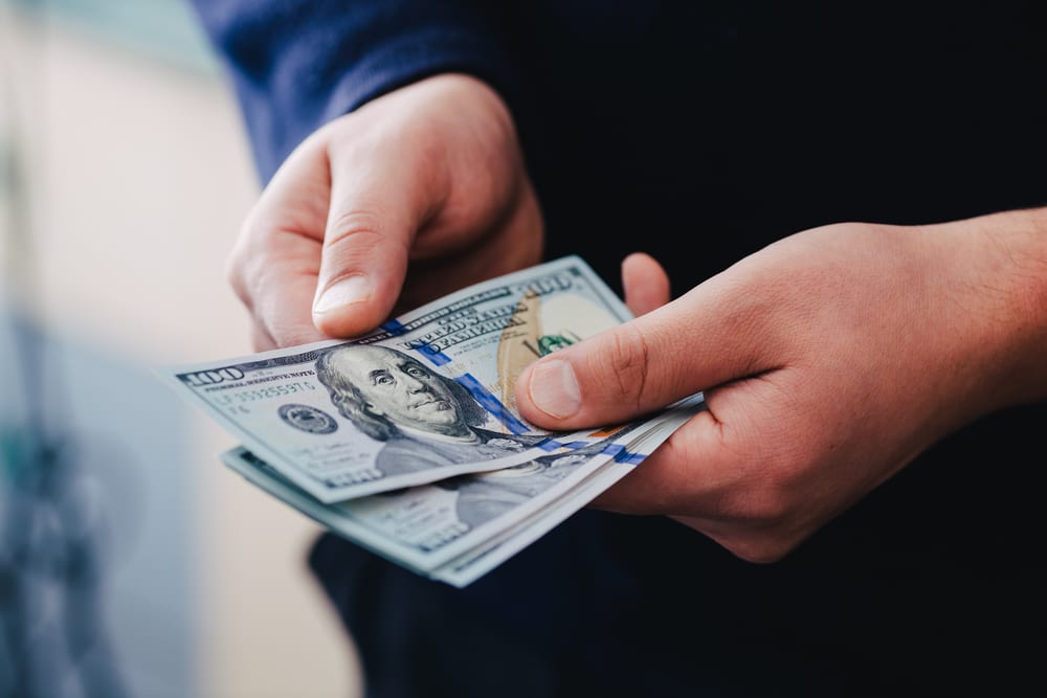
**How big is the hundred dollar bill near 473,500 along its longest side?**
approximately 142 millimetres

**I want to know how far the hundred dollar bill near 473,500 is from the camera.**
approximately 376 millimetres

